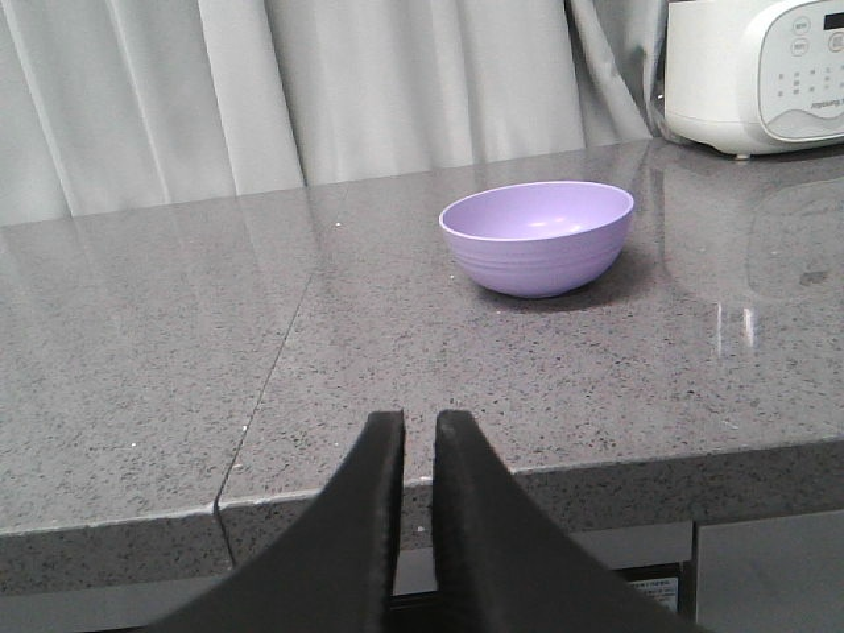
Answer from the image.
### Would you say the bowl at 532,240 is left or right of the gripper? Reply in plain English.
Relative to the gripper, the bowl at 532,240 is on the right.

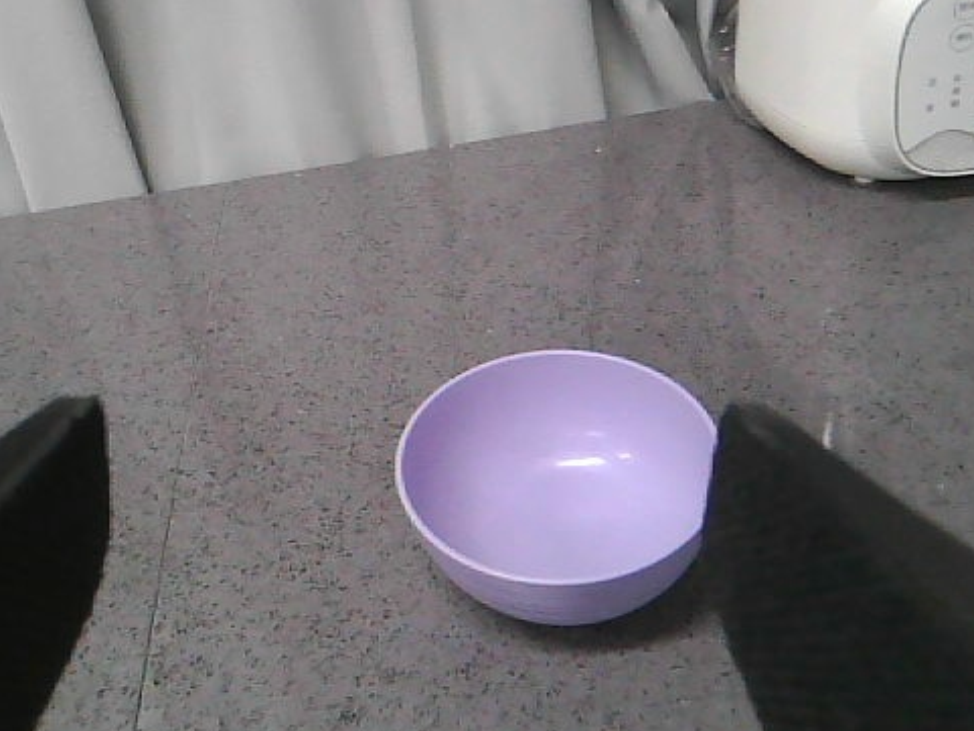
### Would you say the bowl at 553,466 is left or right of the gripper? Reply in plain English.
Relative to the gripper, the bowl at 553,466 is on the right.

